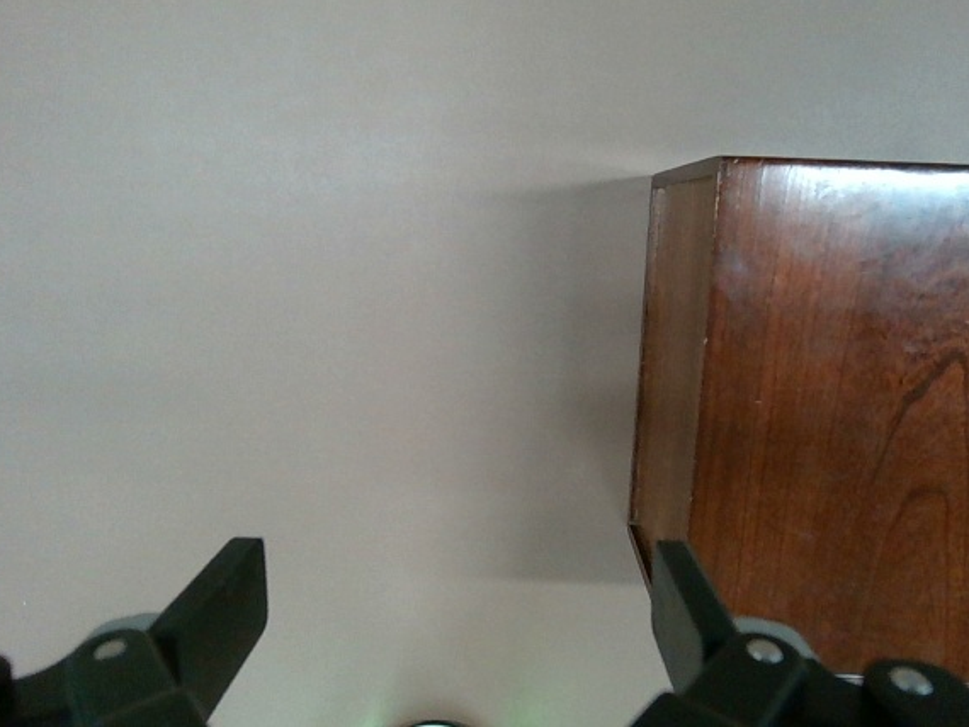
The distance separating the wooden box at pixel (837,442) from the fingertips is 34.1 centimetres.
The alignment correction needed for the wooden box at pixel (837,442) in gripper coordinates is 22.6 centimetres to the right and 3.4 centimetres down.
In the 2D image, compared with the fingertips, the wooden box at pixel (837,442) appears higher.
